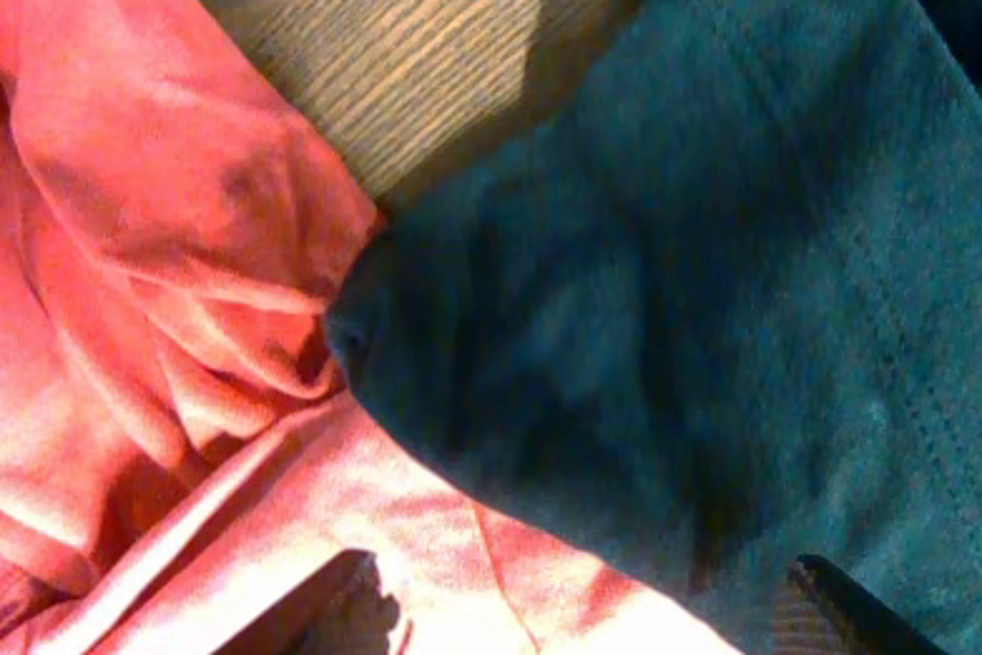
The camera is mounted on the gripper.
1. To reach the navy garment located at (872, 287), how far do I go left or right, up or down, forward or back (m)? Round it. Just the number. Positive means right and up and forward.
0.05, 0.01, 0.06
